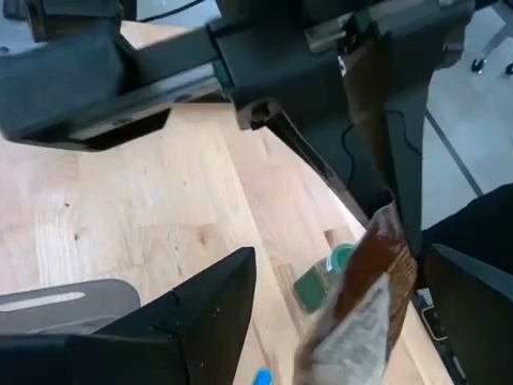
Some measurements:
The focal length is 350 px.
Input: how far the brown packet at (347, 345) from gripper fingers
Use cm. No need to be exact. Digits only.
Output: 3
